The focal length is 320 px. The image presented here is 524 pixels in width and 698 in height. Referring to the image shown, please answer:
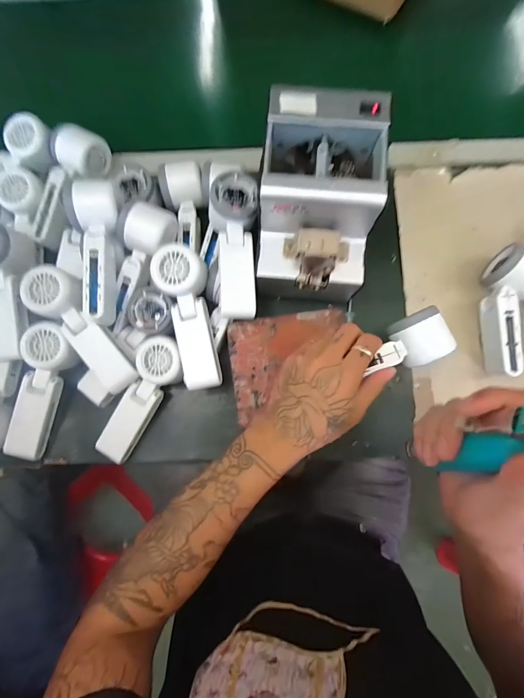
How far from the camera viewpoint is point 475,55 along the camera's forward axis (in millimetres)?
1478

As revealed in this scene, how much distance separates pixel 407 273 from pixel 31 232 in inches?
20.18

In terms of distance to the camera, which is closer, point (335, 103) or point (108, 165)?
point (335, 103)

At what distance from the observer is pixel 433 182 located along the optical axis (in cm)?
46.2

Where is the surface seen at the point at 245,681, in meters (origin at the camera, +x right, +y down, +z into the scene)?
(-0.012, 0.244, 0.234)

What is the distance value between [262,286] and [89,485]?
0.950 meters

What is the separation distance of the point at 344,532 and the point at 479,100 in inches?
83.92

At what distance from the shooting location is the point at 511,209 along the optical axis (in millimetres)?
462

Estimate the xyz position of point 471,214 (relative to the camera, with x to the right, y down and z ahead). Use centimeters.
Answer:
(30.1, -19.3, 45.8)

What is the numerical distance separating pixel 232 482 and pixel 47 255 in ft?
1.333

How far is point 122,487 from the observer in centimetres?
112.0

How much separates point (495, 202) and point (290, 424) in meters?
0.445

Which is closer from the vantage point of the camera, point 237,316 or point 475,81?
point 237,316

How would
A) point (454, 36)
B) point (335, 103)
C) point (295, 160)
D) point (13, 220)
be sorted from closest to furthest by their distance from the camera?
point (335, 103) < point (295, 160) < point (13, 220) < point (454, 36)

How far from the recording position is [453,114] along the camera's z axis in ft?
5.474

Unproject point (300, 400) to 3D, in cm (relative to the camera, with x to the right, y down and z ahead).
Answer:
(3.6, 4.8, 29.9)

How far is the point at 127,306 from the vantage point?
15.46 inches

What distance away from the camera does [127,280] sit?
0.390m

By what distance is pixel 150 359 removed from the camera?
1.246 ft

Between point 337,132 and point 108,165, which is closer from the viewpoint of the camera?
point 337,132

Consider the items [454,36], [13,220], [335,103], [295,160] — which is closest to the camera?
[335,103]

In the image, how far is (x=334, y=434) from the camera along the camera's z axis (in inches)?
11.95

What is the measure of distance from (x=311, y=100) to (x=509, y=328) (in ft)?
1.124
